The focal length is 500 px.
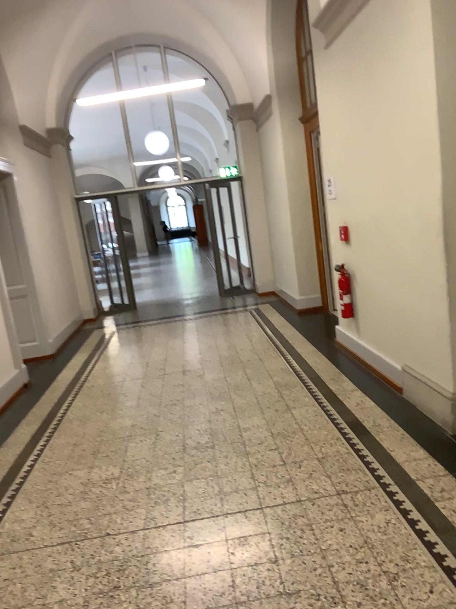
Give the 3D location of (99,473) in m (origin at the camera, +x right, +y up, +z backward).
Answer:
(-0.81, -1.07, -3.17)

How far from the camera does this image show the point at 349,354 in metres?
4.83

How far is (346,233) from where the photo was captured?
4.54m

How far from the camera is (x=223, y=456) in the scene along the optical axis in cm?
317

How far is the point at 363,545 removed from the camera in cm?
220

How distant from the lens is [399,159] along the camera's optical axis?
3.27 metres

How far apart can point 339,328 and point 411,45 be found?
2676 mm

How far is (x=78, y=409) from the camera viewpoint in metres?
4.38

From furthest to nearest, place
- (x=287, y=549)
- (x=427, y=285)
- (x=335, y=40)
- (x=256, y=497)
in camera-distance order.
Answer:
1. (x=335, y=40)
2. (x=427, y=285)
3. (x=256, y=497)
4. (x=287, y=549)

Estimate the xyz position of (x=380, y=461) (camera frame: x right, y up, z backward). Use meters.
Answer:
(0.85, -0.89, -2.84)

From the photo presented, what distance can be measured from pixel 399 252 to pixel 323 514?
73.4 inches

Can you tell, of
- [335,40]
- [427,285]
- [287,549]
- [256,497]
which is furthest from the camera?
[335,40]

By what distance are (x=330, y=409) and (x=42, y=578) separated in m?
2.18

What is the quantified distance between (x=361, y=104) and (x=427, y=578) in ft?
10.3

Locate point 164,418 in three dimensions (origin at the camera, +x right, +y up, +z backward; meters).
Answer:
(-0.51, -0.90, -3.94)

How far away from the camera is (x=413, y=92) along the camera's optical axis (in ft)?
9.70

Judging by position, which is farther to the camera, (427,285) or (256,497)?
(427,285)

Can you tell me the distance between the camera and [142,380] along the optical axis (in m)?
4.93

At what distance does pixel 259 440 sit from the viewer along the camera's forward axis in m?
3.34

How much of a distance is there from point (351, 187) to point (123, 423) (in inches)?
106

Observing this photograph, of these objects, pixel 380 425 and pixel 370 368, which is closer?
pixel 380 425

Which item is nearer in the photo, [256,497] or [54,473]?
[256,497]

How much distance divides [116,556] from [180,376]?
2.63 metres
